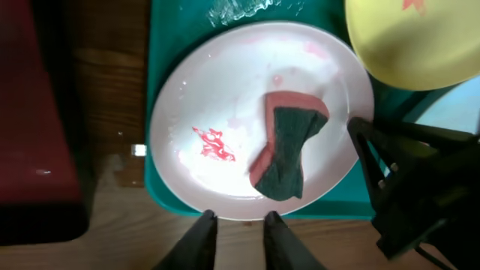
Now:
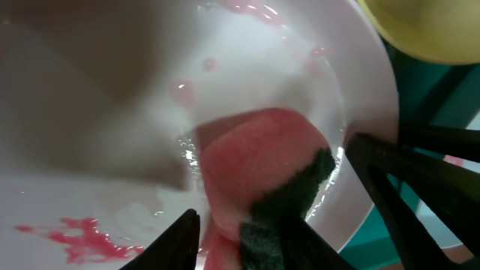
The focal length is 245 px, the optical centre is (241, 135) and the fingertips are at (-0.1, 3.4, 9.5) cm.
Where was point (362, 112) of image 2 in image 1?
[357, 106]
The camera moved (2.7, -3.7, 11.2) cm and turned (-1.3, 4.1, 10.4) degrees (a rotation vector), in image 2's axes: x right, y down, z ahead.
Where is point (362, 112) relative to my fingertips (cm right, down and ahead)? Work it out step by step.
Same point in image 1: (357, 106)
Lens distortion: small
Without the rotation = (357, 106) rotated by (1.3, -4.1, -10.4) degrees = (329, 83)
Disparity in x = 329 - 362 = -33 px
Pixels from centre = 329 - 241 = 88 px
Depth = (focal length × move right - pixels from centre × move ahead) / disparity = (245 × 2.7 - 88 × 11.2) / (-33) = (661.5 - 985.6) / (-33) = -324.1 / (-33) = 9.8 cm
Right of the camera = (x - centre x) × depth / focal length = (362 - 241) × 9.8 / 245 = 4.8 cm
Down from the camera = (y - centre y) × depth / focal length = (112 - 135) × 9.8 / 245 = -0.9 cm
From the fingertips = (right, down, depth) - fingertips = (4.8, -0.9, 9.8) - (-0.1, 3.4, 9.5) = (4.9, -4.3, 0.3) cm
Between the fingers? no
